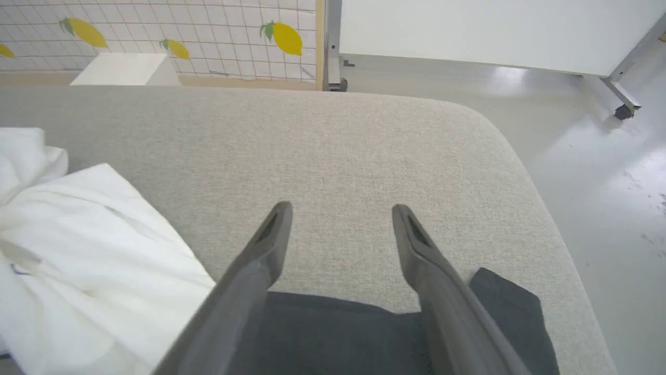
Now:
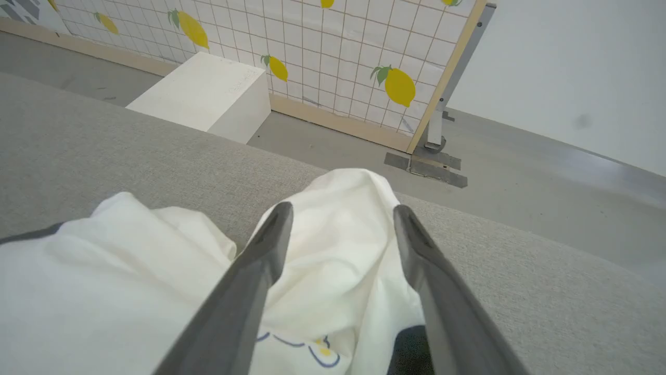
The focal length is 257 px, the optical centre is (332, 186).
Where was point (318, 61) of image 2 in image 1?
[211, 33]
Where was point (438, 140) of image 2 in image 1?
[337, 80]
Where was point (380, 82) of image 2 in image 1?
[269, 38]
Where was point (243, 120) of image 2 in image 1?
hidden
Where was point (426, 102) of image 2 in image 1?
[314, 47]
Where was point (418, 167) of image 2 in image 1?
hidden
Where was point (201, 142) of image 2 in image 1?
[103, 87]
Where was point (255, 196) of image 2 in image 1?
[150, 105]
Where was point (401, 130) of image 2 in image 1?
[304, 79]
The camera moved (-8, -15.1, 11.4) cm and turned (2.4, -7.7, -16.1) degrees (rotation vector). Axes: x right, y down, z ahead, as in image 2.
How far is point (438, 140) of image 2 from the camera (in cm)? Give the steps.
Match in image 1: (337, 80)
Lens distortion: small
Corrected for the turn = (337, 80) rotated by (-2.4, 7.7, 16.1) degrees = (399, 101)
Shift in x = 399 - 438 = -39 px
Pixels from centre = 399 - 332 = 67 px
Depth = (focal length * move right - pixels from centre * move ahead) / shift = (257 * (-8) - 67 * 11.4) / (-39) = (-2056 - 763.8) / (-39) = -2819.8 / (-39) = 72.3 cm
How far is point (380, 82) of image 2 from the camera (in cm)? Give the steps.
Match in image 1: (269, 38)
Lens distortion: small
Corrected for the turn = (269, 38) rotated by (-2.4, 7.7, 16.1) degrees = (345, 47)
Shift in x = 345 - 380 = -35 px
Pixels from centre = 345 - 332 = 13 px
Depth = (focal length * move right - pixels from centre * move ahead) / shift = (257 * (-8) - 13 * 11.4) / (-35) = (-2056 - 148.2) / (-35) = -2204.2 / (-35) = 63.0 cm
